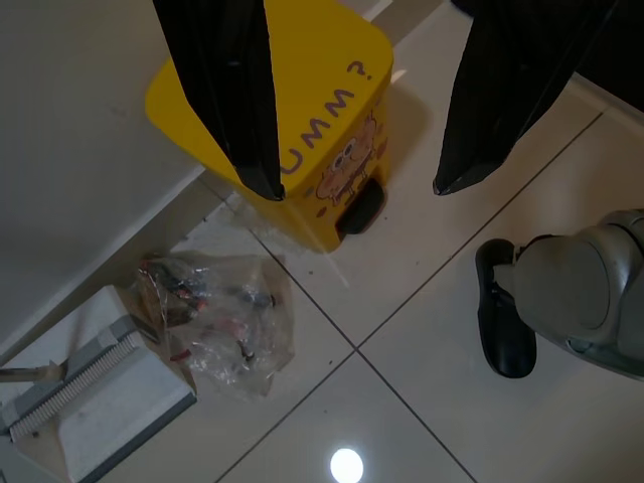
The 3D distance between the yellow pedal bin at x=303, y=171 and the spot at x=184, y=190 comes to 31.8cm.
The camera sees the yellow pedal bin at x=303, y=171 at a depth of 40.5cm.
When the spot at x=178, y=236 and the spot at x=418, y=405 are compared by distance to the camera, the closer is the spot at x=418, y=405.
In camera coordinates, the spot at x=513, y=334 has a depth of 56.5cm.
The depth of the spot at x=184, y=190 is 65.2cm.
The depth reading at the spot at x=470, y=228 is 66.1cm.
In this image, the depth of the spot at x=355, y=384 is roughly 61.3cm.
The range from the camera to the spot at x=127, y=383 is 61.2cm.
